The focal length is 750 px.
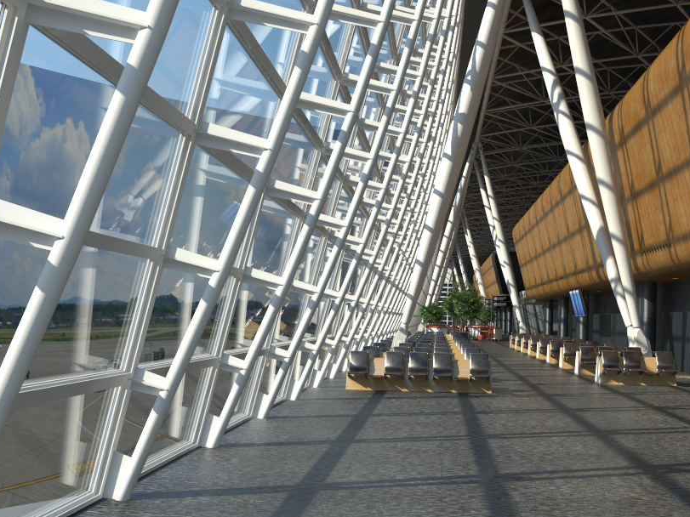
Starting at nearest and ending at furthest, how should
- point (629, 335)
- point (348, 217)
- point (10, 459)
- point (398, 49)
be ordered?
point (10, 459) < point (348, 217) < point (398, 49) < point (629, 335)

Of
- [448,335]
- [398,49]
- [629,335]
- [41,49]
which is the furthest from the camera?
[448,335]

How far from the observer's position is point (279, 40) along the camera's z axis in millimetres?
8652

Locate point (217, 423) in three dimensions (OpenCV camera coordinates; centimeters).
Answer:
(-158, 204, 913)

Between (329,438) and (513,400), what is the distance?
20.2ft

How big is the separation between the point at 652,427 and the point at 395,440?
174 inches

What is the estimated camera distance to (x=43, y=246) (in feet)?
12.7

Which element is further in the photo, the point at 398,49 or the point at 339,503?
the point at 398,49

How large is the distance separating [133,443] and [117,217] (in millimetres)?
2581

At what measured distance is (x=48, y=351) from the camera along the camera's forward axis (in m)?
5.15

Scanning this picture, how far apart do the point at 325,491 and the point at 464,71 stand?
34.4 metres

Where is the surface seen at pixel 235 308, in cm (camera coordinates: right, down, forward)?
(-136, 62, 929)

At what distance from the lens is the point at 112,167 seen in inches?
152

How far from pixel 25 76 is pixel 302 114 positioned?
20.2 feet

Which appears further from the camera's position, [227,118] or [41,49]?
[227,118]

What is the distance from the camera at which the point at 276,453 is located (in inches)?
345

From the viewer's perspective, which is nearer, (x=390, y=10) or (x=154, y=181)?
(x=154, y=181)

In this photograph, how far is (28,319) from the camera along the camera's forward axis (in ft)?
12.4

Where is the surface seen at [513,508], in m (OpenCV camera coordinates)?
(1.47, 2.17, 6.36)

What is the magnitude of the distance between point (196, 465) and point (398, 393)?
8.60 m

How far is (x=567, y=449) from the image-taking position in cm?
936

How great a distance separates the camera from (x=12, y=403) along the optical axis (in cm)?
382

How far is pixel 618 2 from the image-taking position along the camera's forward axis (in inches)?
1521
